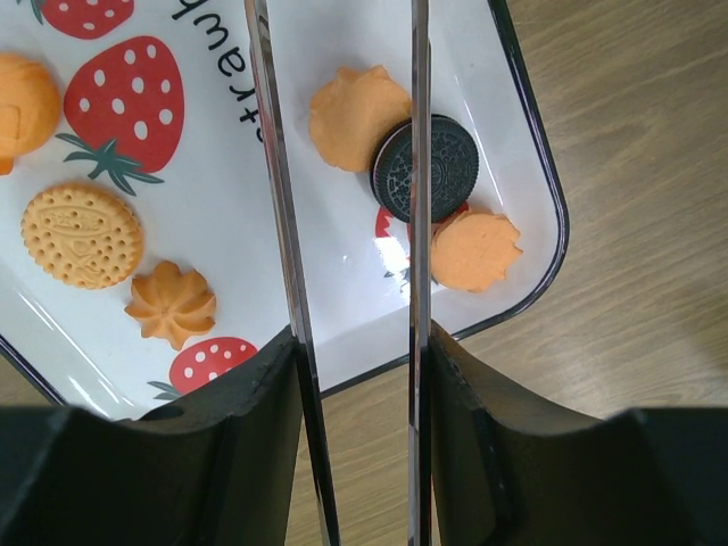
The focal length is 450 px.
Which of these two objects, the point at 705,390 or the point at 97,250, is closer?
the point at 97,250

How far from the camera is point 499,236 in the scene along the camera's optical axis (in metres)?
0.197

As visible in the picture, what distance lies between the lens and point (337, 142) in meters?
0.176

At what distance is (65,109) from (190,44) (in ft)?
0.194

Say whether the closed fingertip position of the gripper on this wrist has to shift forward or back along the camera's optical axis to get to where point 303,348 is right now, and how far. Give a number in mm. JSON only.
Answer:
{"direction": "back", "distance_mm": 19}

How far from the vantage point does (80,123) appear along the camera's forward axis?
0.183 m

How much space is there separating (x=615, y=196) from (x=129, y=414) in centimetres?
27.9

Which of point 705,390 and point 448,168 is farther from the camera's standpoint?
point 705,390

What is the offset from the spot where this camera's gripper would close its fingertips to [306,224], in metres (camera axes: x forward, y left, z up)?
(0.058, 0.027, 0.042)

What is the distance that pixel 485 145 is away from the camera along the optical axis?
19.2 cm

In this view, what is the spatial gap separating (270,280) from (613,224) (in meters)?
0.173

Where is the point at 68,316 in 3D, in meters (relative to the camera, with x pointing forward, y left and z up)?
(0.217, 0.148, -0.020)

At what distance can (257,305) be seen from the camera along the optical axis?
22.3cm

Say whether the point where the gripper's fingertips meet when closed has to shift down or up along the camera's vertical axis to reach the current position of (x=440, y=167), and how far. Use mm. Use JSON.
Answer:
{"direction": "up", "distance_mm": 62}

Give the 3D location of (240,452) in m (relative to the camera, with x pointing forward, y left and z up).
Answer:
(0.074, 0.021, -0.029)

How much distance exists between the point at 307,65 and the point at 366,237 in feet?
0.256

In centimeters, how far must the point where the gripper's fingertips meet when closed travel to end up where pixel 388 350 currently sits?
8.0

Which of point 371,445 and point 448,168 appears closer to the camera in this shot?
point 448,168

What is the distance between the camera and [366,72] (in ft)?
0.543

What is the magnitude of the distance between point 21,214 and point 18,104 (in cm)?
5.3

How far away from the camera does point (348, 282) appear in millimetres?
221

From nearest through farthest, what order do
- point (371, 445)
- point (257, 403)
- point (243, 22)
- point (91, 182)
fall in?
point (257, 403)
point (243, 22)
point (91, 182)
point (371, 445)

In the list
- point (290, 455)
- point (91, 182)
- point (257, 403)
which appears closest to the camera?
point (257, 403)

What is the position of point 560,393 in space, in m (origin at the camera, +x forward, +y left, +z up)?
(0.264, -0.115, -0.069)

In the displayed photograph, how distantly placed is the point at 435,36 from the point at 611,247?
136 mm

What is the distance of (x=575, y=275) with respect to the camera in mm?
232

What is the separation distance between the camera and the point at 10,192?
191 mm
